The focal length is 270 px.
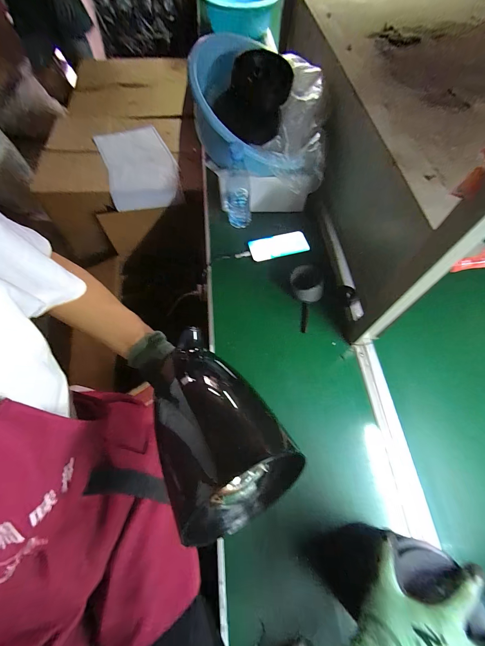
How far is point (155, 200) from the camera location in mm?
1059

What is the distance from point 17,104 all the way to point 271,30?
1.781m

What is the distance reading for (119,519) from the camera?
1.294ft

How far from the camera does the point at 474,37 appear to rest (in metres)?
0.665

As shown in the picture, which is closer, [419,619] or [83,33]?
[419,619]

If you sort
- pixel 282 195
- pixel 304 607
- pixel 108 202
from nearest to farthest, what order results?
pixel 304 607, pixel 282 195, pixel 108 202

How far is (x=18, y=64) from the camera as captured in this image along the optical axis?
168.2 cm

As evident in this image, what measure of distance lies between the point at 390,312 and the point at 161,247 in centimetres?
101.7

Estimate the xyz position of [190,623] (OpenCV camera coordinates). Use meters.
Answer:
(-0.082, 0.470, 0.422)

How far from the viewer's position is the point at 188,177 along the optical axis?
106.9cm

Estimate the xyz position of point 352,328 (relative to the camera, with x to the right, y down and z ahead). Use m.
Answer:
(0.257, 0.011, 0.617)

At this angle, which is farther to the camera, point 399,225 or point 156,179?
point 156,179

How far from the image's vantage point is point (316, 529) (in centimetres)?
47.2

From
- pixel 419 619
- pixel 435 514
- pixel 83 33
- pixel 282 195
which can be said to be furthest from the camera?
pixel 83 33

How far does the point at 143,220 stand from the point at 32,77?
168.1 cm

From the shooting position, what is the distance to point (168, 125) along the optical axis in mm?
1216

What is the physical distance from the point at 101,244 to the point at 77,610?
122.0cm

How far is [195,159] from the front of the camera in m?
1.067

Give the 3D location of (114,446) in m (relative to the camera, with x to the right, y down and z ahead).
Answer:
(-0.200, 0.192, 0.419)

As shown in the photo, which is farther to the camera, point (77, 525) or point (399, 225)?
point (399, 225)

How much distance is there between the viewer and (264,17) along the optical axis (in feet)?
4.103

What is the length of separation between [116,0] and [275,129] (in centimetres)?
196.3

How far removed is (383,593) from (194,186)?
1183 mm
